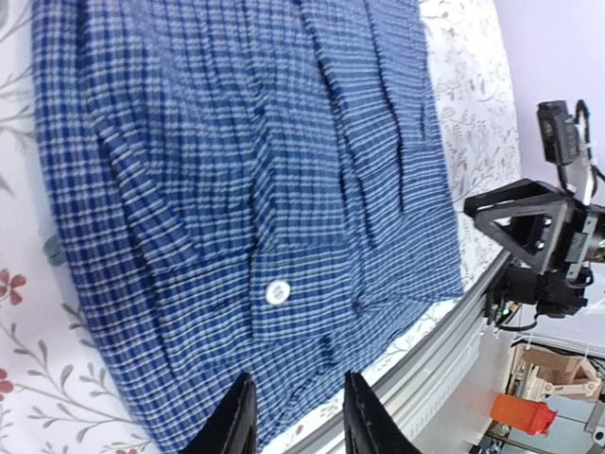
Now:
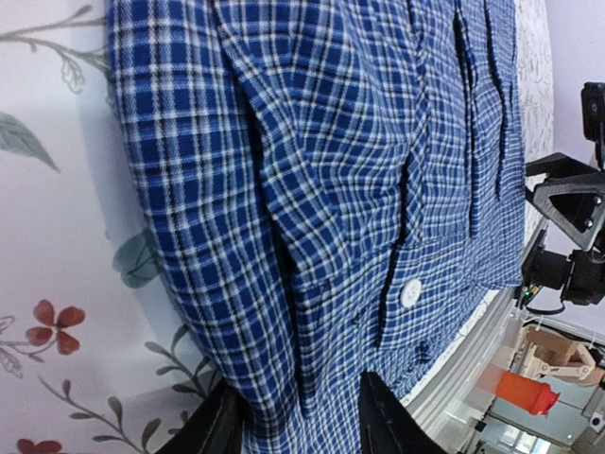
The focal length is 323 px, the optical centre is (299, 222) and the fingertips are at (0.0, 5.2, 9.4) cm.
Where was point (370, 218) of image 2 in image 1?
[217, 227]
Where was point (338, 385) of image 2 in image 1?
[210, 362]
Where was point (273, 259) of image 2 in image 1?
[137, 253]
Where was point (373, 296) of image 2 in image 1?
[238, 292]
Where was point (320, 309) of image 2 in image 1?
[169, 290]
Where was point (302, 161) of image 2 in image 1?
[151, 188]
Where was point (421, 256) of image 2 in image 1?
[281, 260]
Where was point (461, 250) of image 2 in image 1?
[341, 258]
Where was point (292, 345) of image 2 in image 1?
[152, 316]
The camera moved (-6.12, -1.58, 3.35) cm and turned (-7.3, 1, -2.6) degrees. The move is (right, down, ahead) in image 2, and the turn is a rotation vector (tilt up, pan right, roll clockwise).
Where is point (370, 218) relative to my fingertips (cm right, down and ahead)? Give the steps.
Same point in image 1: (217, 227)
Lens distortion: small
Corrected for the turn = (217, 227) rotated by (7.3, -1, 2.6) degrees = (211, 182)
Shift in x = 211 - 370 = -159 px
Pixels from centre = 211 - 299 = -88 px
Depth = (focal length * move right - pixels from centre * move ahead) / shift = (323 * (-6.12) - (-88) * 3.35) / (-159) = (-1976.76 - (-294.8)) / (-159) = -1681.96 / (-159) = 10.6 cm
Right of the camera = (x - centre x) * depth / focal length = (370 - 299) * 10.6 / 323 = 2.3 cm
Down from the camera = (y - centre y) * depth / focal length = (218 - 222) * 10.6 / 323 = -0.1 cm
Offset = (right, down, depth) - fingertips = (2.3, -0.1, 10.6) - (0.0, 5.2, 9.4) = (2.3, -5.3, 1.2) cm
Between the fingers? no
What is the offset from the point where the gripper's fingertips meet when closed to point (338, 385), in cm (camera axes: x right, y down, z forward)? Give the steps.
Same point in image 1: (210, 362)
Lens distortion: too large to triangulate
Estimated depth: about 11.2 cm
Right of the camera: about 1.5 cm
Down from the camera: about 6.2 cm
Offset = (right, down, depth) - fingertips = (1.5, 6.2, 11.2) - (0.0, 5.2, 9.4) = (1.5, 1.0, 1.8) cm
Between the fingers? maybe
